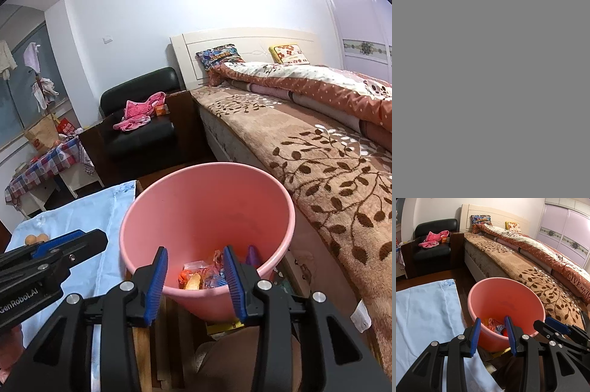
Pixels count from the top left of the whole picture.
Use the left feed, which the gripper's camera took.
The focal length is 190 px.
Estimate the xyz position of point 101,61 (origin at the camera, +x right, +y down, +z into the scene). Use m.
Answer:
(-0.965, -1.411, 1.359)

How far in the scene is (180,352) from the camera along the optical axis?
374 mm

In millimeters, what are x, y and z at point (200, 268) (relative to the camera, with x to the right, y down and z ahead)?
(8, 146, 360)

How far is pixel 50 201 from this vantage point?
1.696 metres

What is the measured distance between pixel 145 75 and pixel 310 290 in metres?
1.946

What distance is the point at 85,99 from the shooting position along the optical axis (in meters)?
1.504

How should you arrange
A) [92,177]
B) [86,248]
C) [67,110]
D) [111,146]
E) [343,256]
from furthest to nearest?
[67,110], [92,177], [111,146], [343,256], [86,248]

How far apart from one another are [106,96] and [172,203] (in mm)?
1765

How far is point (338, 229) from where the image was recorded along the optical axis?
0.182 meters

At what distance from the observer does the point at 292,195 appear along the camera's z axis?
277 mm

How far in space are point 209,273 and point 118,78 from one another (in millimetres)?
1982

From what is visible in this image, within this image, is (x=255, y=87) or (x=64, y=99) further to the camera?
(x=64, y=99)

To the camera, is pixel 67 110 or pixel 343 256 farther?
pixel 67 110

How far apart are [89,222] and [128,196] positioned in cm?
9.8

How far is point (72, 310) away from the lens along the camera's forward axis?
5.3 centimetres

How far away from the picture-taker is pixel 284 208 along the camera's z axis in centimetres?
20.4

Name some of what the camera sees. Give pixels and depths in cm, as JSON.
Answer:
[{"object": "pink bucket", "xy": [207, 205], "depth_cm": 34.0}]

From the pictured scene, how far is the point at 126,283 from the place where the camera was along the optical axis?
75 millimetres
